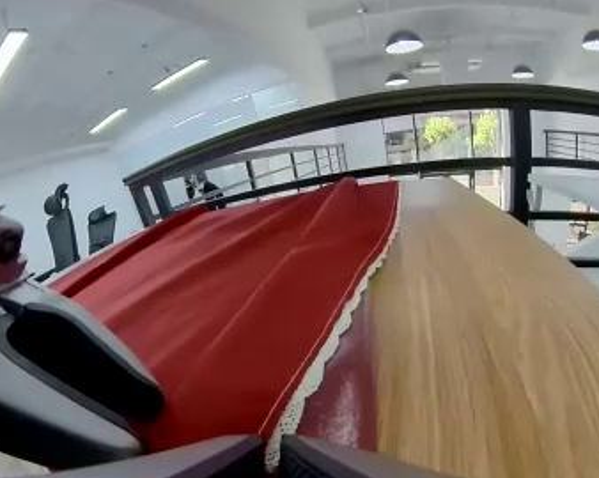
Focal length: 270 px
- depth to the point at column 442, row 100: 77 centimetres
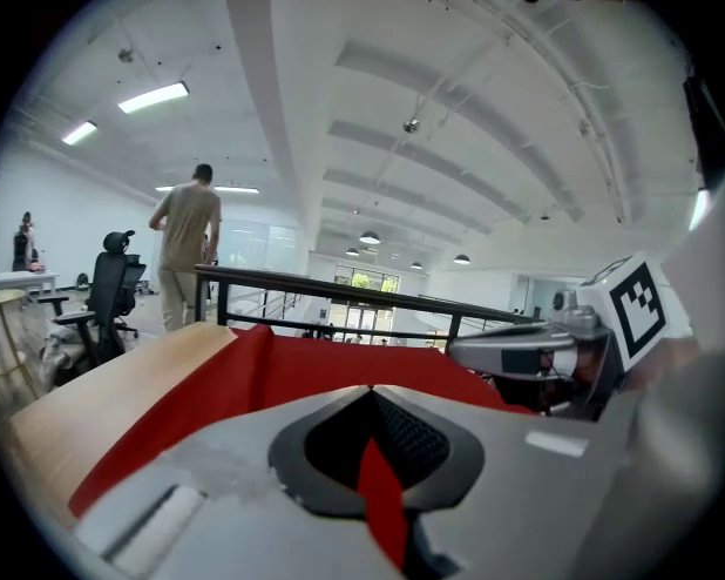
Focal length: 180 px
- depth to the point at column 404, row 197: 456 centimetres
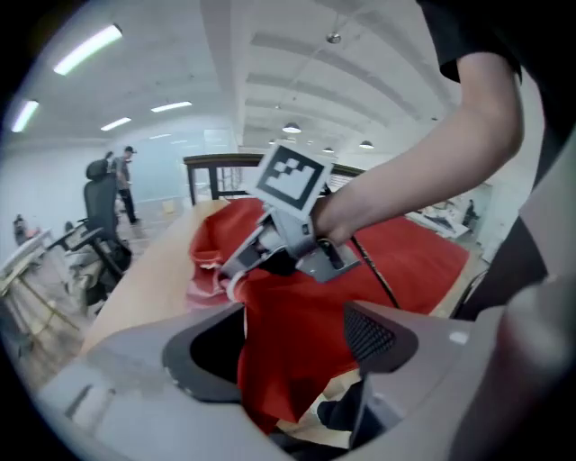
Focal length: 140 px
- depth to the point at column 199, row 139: 371 centimetres
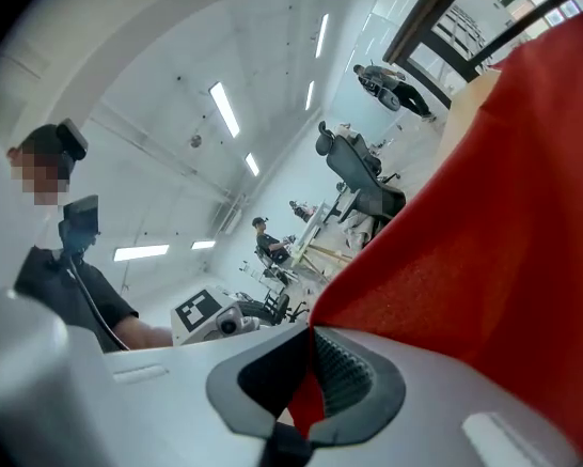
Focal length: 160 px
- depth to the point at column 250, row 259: 601 centimetres
